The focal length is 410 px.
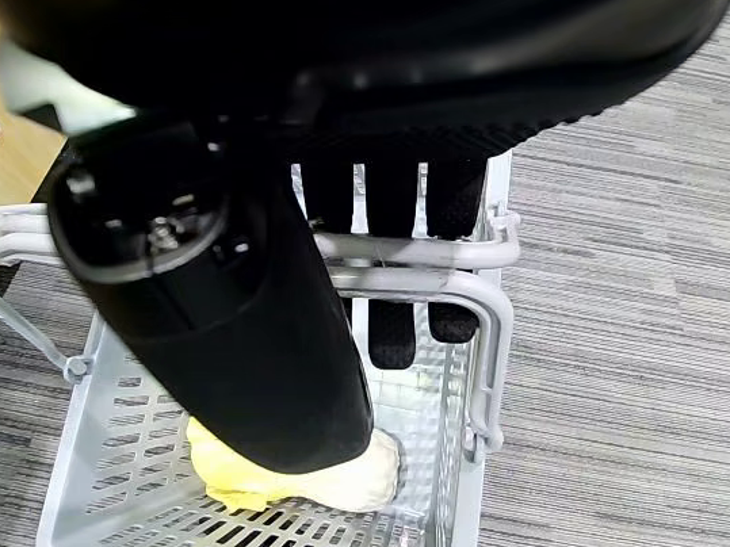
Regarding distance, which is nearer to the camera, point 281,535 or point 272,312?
point 272,312

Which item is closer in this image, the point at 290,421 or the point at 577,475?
the point at 290,421

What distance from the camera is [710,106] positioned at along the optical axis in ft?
3.269

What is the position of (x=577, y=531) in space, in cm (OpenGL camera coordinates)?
(28.9, -35.1, -54.5)

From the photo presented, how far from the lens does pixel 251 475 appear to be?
0.352 metres

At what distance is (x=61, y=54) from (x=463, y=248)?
0.092m

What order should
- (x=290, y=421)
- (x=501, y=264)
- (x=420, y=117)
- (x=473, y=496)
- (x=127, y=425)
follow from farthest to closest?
(x=127, y=425)
(x=473, y=496)
(x=501, y=264)
(x=290, y=421)
(x=420, y=117)

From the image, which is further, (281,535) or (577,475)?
(577,475)

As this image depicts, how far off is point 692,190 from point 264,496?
0.990 meters

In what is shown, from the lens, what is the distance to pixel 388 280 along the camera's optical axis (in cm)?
11.2

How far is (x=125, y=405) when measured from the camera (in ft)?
1.008

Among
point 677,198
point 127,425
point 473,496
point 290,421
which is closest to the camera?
point 290,421

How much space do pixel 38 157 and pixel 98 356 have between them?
543 millimetres

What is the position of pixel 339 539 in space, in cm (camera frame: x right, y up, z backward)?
(-2.1, -21.5, -32.2)

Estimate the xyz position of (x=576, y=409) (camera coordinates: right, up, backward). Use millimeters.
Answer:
(325, -210, -625)

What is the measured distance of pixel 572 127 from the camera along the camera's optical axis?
927mm

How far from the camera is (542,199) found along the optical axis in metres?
0.824

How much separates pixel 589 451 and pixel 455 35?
27.50 inches

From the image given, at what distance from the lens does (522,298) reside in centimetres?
71.3

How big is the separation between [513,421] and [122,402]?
52.5 cm

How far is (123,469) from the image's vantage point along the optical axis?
12.13 inches

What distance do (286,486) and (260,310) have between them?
1.167 feet

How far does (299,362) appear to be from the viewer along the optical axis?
70mm
